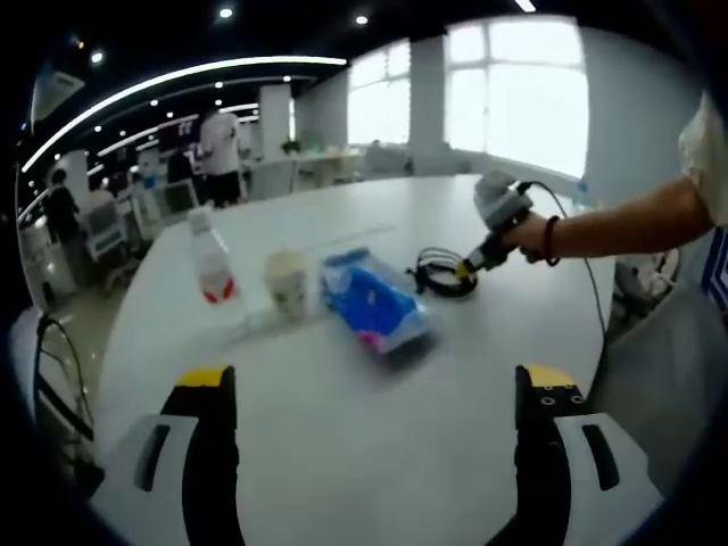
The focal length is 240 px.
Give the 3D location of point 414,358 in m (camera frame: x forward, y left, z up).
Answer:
(0.264, -0.048, -0.107)

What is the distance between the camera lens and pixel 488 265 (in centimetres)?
33.2

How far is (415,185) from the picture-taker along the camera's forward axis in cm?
113.9

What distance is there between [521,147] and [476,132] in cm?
59.2

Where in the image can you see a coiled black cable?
(441, 273)

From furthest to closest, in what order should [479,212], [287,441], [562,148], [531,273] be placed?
[562,148] → [531,273] → [479,212] → [287,441]

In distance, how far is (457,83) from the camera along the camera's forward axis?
211.7cm

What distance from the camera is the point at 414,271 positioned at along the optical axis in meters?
0.430

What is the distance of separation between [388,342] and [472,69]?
3.026 metres

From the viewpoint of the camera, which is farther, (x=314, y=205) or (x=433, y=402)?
(x=314, y=205)

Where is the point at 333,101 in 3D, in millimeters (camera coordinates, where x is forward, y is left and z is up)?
(4253, 849, 3529)

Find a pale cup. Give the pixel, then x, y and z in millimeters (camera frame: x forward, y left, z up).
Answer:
(287,282), at (286, 107, -20)

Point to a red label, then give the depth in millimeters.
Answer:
[229, 290], 251 millimeters

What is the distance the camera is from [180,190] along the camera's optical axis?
1.496m

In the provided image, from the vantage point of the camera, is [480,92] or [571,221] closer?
[571,221]

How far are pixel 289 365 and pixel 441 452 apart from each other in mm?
189

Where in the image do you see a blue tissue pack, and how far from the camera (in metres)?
[373,302], 0.298 metres

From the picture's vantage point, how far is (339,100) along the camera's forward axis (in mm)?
4107

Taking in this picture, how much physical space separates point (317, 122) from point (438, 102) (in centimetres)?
364.0

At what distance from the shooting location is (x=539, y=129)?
1607 mm

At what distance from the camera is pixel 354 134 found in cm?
410.2

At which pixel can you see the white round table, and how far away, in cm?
[341, 456], 16.2 cm
